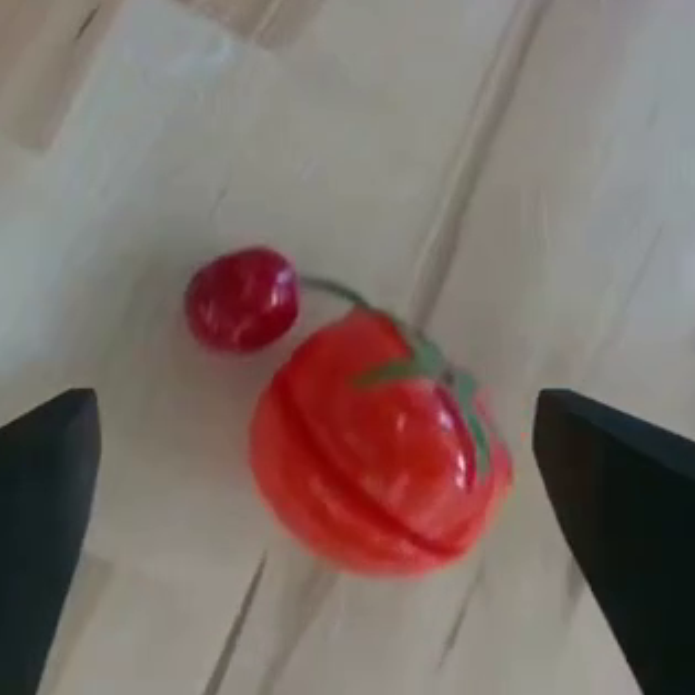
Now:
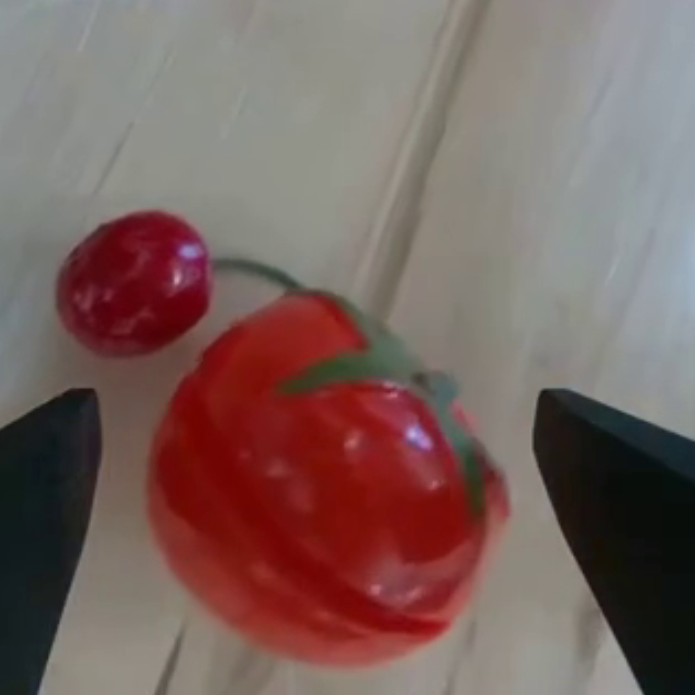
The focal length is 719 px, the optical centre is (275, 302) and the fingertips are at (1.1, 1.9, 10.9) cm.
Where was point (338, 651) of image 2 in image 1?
[384, 566]
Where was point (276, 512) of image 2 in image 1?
[344, 468]
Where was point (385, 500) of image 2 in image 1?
[422, 463]
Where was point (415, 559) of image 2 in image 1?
[442, 505]
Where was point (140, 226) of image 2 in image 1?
[247, 259]
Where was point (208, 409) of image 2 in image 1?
[294, 394]
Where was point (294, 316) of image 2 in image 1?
[359, 331]
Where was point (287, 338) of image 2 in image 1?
[353, 347]
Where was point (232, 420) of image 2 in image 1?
[312, 402]
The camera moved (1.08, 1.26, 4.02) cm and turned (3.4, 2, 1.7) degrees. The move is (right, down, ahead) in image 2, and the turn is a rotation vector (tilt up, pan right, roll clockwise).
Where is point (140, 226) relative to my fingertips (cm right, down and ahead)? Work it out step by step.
Match in image 1: (247, 259)
Lens distortion: small
With the camera's turn undone = (247, 259) rotated by (-3.4, -2, -1.7) degrees = (221, 303)
Parallax in x = 221 − 140 = 81 px
Pixels from centre = 221 − 275 = -54 px
Depth = (focal length × move right − pixels from centre × move ahead) / parallax = (719 × 1.08 − (-54) × 4.02) / 81 = (776.52 − (-217.08)) / 81 = 993.6 / 81 = 12.3 cm
Right of the camera = (x − centre x) × depth / focal length = (140 − 275) × 12.3 / 719 = -2.3 cm
Down from the camera = (y − centre y) × depth / focal length = (226 − 302) × 12.3 / 719 = -1.3 cm
Offset = (right, down, depth) − fingertips = (-2.3, -1.3, 12.3) − (1.1, 1.9, 10.9) = (-3.4, -3.2, 1.4) cm
Would closing now pinch that exact spot? no
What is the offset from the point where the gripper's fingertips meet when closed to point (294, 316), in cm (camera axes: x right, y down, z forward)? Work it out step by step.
Match in image 1: (359, 331)
Lens distortion: small
With the camera's turn undone = (359, 331) rotated by (-3.4, -2, -1.7) degrees = (335, 372)
Parallax in y = 372 − 316 = 56 px
Pixels from centre = 372 − 302 = 70 px
Depth = (focal length × move down − pixels from centre × move ahead) / parallax = (719 × 1.26 − 70 × 4.02) / 56 = (905.94 − 281.4) / 56 = 624.54 / 56 = 11.2 cm
Right of the camera = (x − centre x) × depth / focal length = (294 − 275) × 11.2 / 719 = 0.3 cm
Down from the camera = (y − centre y) × depth / focal length = (316 − 302) × 11.2 / 719 = 0.2 cm
Offset = (right, down, depth) − fingertips = (0.3, 0.2, 11.2) − (1.1, 1.9, 10.9) = (-0.8, -1.7, 0.3) cm
Would closing now pinch that exact spot? maybe
